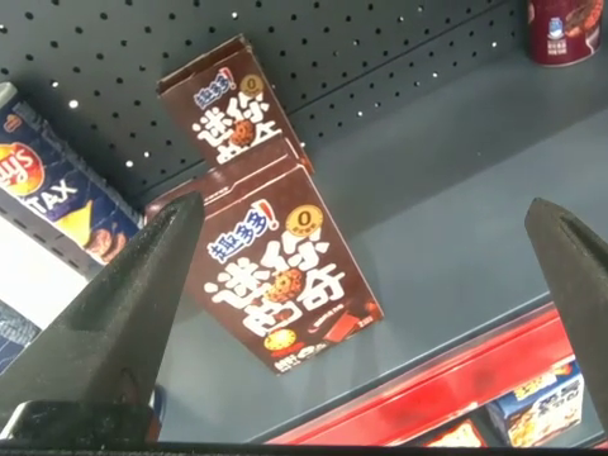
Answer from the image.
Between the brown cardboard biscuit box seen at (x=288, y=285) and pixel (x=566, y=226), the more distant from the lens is the brown cardboard biscuit box seen at (x=288, y=285).
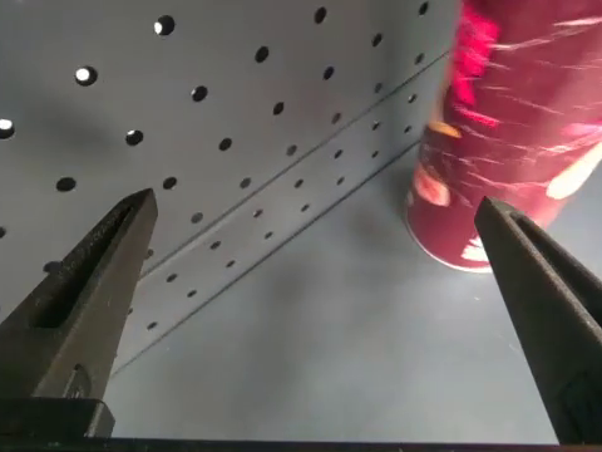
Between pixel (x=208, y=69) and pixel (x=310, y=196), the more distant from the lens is pixel (x=310, y=196).
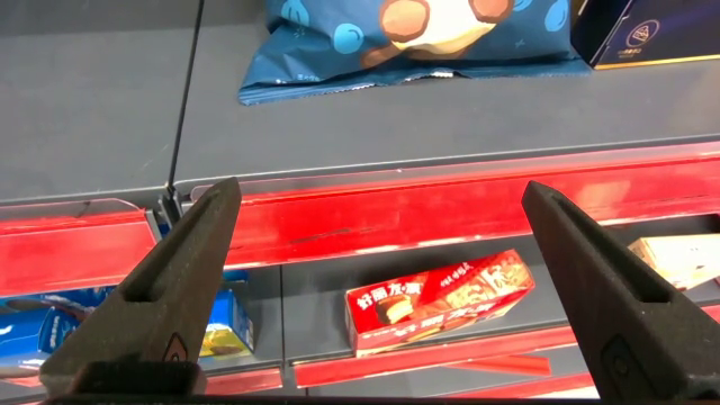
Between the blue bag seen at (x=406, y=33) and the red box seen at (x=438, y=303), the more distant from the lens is the red box.
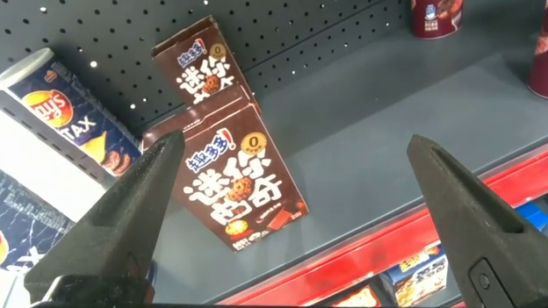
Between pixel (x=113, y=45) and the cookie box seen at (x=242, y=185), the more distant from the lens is pixel (x=113, y=45).
